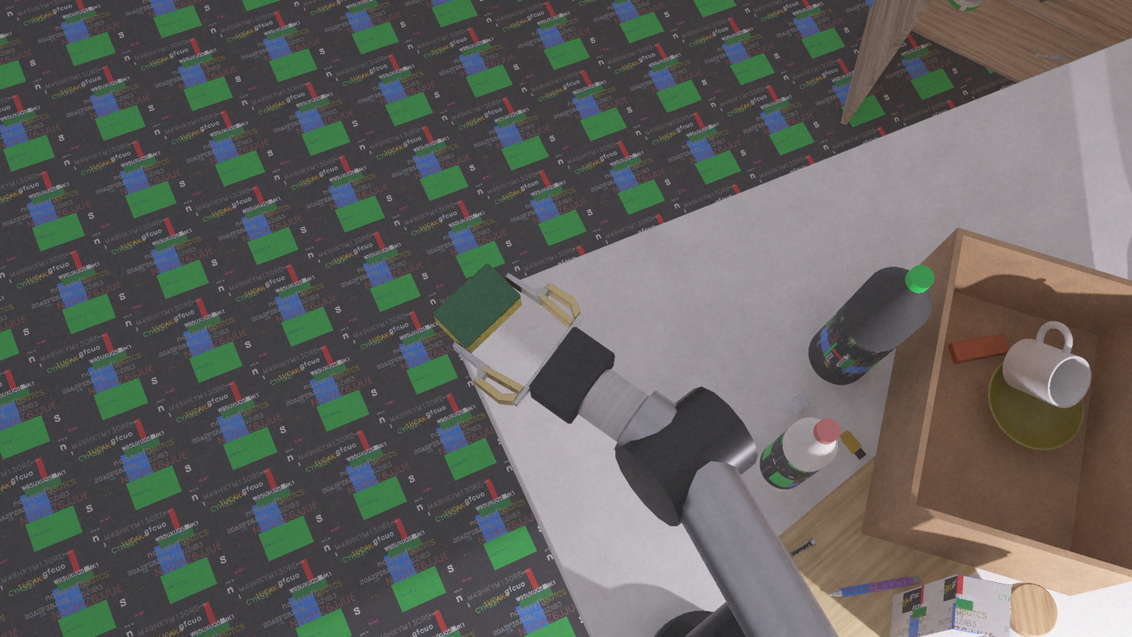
Input: Camera distance of the block at 978,348? Give it in metres.
Output: 1.77 meters
Input: please estimate depth for the mug at 1040,364
Give it in metres.
Output: 1.66 meters
Input: The spot at 952,364: more than 3 meters from the lens or not?
Output: no
Input: Which would the camera see as farther away: the bottle at 798,453 or the spot at 323,28?
Output: the spot at 323,28
Input: what is distance of the spot at 843,615 to the camera
Give it in metres.
Output: 1.64 meters
